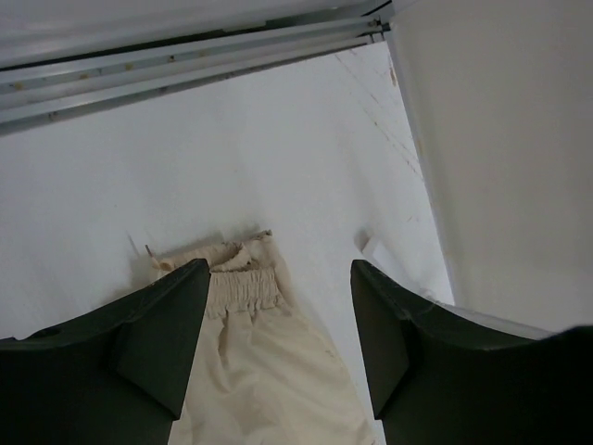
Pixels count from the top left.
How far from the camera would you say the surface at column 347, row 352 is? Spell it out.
Five hundred forty-three millimetres
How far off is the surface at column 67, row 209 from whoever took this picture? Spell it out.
Three hundred thirty-one millimetres
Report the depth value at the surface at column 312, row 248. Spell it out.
Five hundred one millimetres
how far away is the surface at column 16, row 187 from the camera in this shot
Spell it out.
Three hundred nine millimetres
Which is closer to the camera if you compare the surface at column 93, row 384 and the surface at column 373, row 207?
The surface at column 93, row 384
